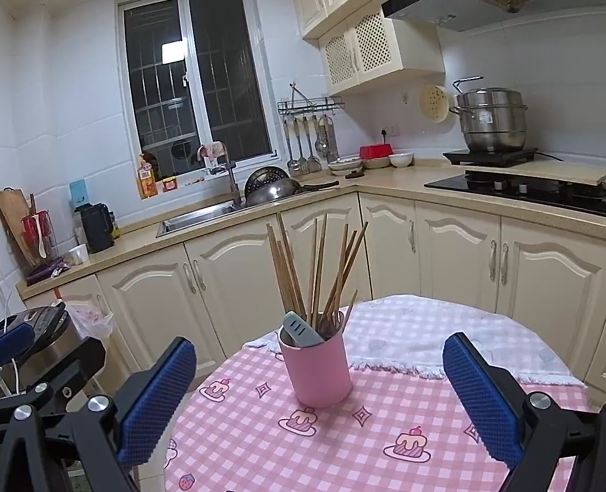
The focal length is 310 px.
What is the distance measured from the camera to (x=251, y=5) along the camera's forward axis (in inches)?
62.84

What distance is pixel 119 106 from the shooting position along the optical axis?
4.721 feet

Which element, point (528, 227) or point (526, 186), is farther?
point (526, 186)

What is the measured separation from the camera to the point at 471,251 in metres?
0.945

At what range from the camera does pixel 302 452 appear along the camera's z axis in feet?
1.020

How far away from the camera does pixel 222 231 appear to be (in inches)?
51.08

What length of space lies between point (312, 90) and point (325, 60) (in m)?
0.238

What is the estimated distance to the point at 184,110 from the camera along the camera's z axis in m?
1.685

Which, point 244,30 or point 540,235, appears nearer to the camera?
point 540,235

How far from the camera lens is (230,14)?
160.1 centimetres

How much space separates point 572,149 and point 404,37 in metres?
0.927

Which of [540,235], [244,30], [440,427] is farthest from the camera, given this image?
[244,30]

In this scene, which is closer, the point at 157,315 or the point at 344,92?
the point at 157,315

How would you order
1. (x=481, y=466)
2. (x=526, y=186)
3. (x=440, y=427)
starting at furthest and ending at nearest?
(x=526, y=186)
(x=440, y=427)
(x=481, y=466)

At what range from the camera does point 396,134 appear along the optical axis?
189.2 centimetres

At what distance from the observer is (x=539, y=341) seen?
35.8 centimetres

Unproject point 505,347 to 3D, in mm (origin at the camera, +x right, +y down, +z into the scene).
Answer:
(302, 152, 378)

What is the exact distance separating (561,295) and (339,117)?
1.752m

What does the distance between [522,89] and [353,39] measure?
0.959 metres

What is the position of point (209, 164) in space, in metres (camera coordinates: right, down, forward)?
(-0.542, -0.471, 1.698)

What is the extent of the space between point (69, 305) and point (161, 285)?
0.449 metres

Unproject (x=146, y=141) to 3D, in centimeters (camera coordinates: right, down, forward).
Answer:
(-94.8, -62.8, 163.2)

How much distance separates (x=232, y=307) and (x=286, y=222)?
0.463 meters
